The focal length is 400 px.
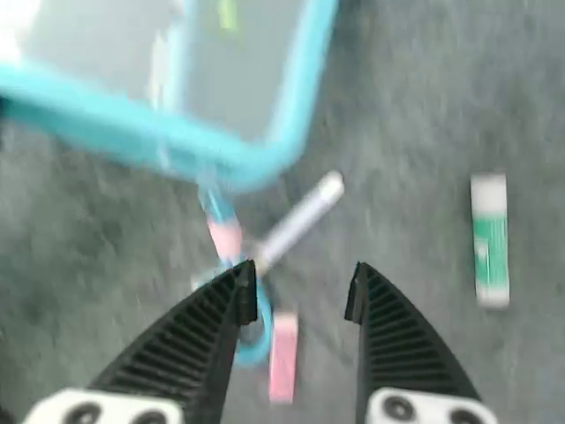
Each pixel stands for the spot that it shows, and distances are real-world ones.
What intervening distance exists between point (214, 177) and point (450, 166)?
158mm

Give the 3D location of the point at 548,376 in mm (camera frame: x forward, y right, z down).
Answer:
(285, 185, 118)

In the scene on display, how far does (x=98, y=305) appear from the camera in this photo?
261 mm

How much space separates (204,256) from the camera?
10.19 inches

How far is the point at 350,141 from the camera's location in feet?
0.827

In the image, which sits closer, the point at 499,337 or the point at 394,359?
the point at 394,359

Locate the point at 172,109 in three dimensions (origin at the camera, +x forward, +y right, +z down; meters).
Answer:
(0.162, -0.048, -0.042)

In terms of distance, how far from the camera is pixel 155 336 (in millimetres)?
93

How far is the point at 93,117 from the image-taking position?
149 millimetres

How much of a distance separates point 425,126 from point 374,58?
0.053 m

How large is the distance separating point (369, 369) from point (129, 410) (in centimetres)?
4.8

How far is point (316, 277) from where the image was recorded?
26.5 centimetres

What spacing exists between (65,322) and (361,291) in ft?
0.747

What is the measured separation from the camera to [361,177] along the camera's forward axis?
10.07 inches

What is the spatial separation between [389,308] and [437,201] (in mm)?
171

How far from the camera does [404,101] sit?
250 millimetres

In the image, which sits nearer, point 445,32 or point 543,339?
point 445,32

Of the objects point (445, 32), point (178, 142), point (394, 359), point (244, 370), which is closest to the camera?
point (394, 359)

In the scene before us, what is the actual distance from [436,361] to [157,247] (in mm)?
205

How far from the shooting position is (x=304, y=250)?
0.262 meters

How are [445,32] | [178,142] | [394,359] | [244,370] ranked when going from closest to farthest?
[394,359]
[178,142]
[445,32]
[244,370]

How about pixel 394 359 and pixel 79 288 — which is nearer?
pixel 394 359

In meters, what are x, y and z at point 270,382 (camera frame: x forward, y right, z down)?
(0.267, -0.014, 0.114)
